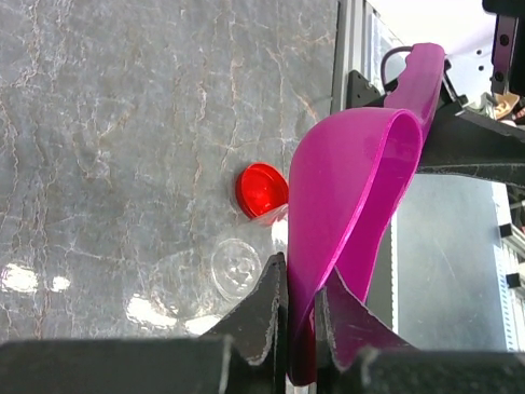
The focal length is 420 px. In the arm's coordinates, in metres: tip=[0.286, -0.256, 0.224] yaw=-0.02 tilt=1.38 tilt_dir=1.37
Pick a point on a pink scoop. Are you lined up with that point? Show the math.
Pink scoop: pixel (353, 168)
Where the gripper would land if lowered vertically: (102, 334)
Gap right in the picture: about -0.006 m, after correcting for the viewing angle (in raw pixels, the point is right of the landing spot)
Gap up in the picture: about 0.022 m
Picture right, in the arm's axes = (cos(yaw), sin(yaw)) = (cos(-0.02), sin(-0.02)) = (1.000, -0.020)
Picture up, in the arm's axes = (-sin(yaw), cos(yaw)) = (0.020, 1.000)
Move = gap right * picture right + gap up * picture up = -0.006 * (1.000, -0.020) + 0.022 * (0.020, 1.000) = (-0.006, 0.022) m
Target = tip + move = (0.286, -0.256) + (-0.006, 0.022) = (0.280, -0.234) m
Length of the move = sqrt((-0.006)^2 + 0.022^2) = 0.023 m
Lined up (within 0.02 m)? 0.023 >= 0.02, so no
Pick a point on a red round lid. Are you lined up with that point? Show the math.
Red round lid: pixel (262, 190)
Where the gripper would land if lowered vertically: (102, 334)
Gap right in the picture: about 0.131 m
Gap up in the picture: about 0.158 m
Picture right, in the arm's axes = (cos(yaw), sin(yaw)) = (cos(-0.02), sin(-0.02)) = (1.000, -0.020)
Picture up, in the arm's axes = (-sin(yaw), cos(yaw)) = (0.020, 1.000)
Move = gap right * picture right + gap up * picture up = 0.131 * (1.000, -0.020) + 0.158 * (0.020, 1.000) = (0.134, 0.155) m
Target = tip + move = (0.286, -0.256) + (0.134, 0.155) = (0.420, -0.101) m
Length of the move = sqrt(0.134^2 + 0.155^2) = 0.205 m
Lined up (within 0.02 m)? 0.205 >= 0.02, so no
